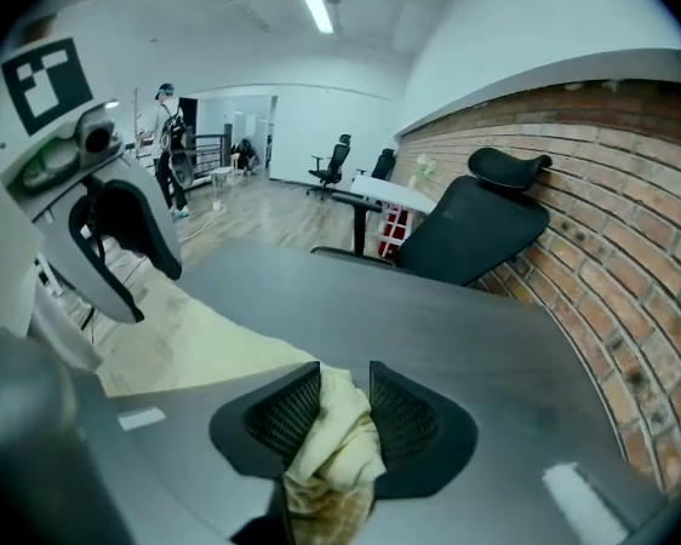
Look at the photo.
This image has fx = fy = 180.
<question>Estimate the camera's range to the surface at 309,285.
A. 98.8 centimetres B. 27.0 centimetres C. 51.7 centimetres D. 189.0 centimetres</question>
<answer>B</answer>
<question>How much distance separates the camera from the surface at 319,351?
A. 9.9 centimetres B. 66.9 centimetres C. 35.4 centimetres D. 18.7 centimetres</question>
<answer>D</answer>
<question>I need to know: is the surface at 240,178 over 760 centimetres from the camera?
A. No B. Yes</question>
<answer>A</answer>
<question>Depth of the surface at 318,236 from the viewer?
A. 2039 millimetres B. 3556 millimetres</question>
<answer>A</answer>
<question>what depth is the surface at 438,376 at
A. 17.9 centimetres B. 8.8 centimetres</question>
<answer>A</answer>
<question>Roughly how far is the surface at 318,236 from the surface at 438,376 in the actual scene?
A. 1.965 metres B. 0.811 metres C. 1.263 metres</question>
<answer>A</answer>
